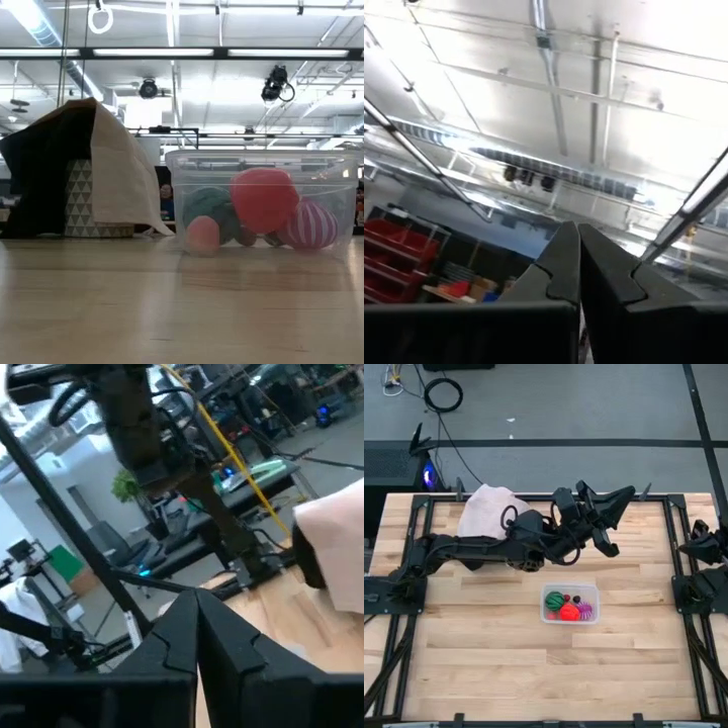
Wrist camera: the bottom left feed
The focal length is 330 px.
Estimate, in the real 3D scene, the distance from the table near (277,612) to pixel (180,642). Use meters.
0.692
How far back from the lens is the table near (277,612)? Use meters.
0.719
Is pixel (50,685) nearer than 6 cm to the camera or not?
Yes
